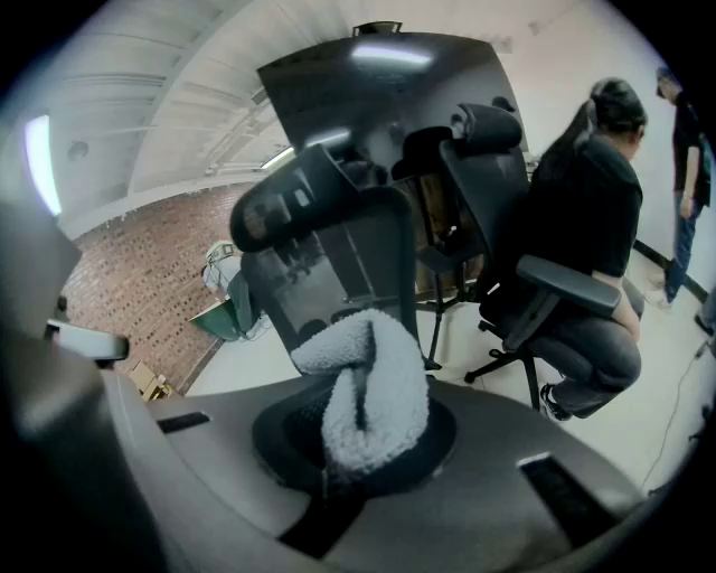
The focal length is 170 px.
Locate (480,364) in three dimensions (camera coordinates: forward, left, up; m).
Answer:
(0.778, -0.687, -0.444)

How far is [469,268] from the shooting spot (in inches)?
41.83

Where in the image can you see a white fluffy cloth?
(365, 392)

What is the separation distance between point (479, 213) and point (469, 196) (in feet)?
0.189

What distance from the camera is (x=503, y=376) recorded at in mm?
661

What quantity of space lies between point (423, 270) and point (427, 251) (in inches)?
14.04

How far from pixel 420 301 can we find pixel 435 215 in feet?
2.388

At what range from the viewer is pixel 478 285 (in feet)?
1.797

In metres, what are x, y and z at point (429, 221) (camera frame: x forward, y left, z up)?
(0.793, -0.360, 0.329)

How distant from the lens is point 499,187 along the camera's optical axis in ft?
1.239

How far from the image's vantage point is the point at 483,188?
385 millimetres

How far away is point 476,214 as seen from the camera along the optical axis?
0.407 m

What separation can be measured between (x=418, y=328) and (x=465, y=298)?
1.328 ft

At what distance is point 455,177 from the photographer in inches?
15.01

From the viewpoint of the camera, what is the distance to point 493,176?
372 millimetres
